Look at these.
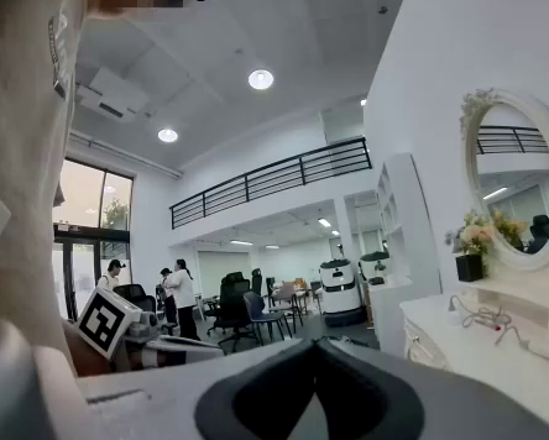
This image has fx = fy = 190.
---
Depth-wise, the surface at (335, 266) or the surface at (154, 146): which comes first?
Should be the surface at (335, 266).
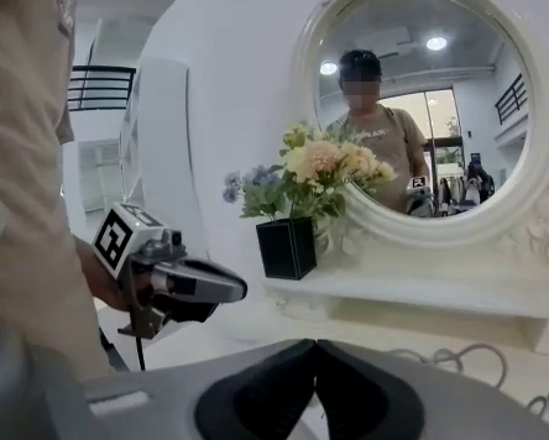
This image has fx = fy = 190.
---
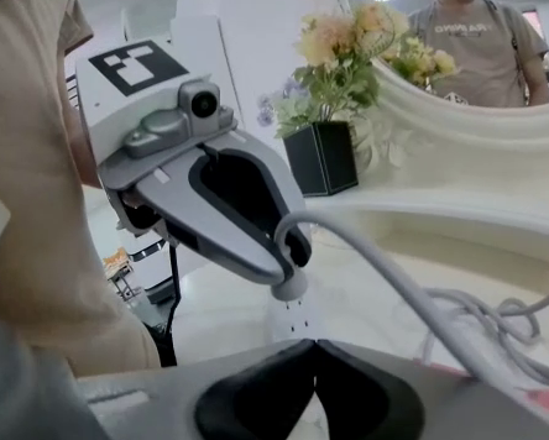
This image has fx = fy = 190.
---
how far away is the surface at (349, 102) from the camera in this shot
Looks like 0.24 meters.
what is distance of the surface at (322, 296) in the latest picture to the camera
0.22 meters from the camera.
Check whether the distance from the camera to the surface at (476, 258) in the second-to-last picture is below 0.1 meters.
Nope
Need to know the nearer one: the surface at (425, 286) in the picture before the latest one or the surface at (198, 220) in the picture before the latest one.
the surface at (425, 286) in the picture before the latest one
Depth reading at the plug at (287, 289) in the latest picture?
It's 0.11 meters away.
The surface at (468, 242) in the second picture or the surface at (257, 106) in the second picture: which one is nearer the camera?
The surface at (468, 242) in the second picture, I think.
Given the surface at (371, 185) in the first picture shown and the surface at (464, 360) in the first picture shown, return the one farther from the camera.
I'd go with the surface at (371, 185) in the first picture shown.
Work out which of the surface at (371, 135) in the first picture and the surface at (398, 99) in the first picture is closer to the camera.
Closer: the surface at (398, 99) in the first picture
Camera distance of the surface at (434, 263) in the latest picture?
Roughly 0.18 meters.
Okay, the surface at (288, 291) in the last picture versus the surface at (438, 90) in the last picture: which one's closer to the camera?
That would be the surface at (288, 291) in the last picture.
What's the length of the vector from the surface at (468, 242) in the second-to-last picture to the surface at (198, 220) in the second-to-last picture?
About 1.12 meters, straight-line.
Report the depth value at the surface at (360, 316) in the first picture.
Maybe 2.62 meters.
